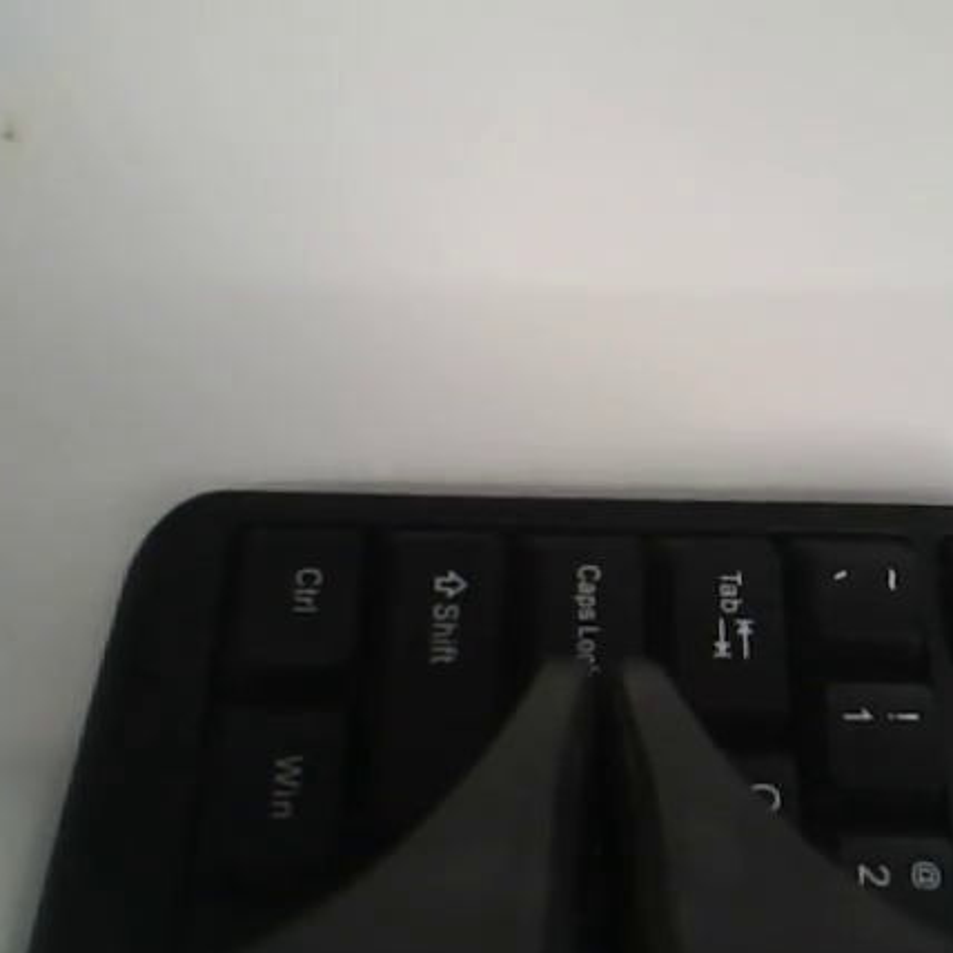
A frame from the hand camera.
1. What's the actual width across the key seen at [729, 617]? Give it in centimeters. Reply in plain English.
It measures about 1.5 cm.
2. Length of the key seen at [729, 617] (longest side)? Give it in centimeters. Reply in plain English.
It's about 2.7 cm long.
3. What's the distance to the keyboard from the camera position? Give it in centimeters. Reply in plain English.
About 14.7 cm from the camera.
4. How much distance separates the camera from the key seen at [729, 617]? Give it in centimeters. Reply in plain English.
Roughly 14.8 cm from the viewpoint.
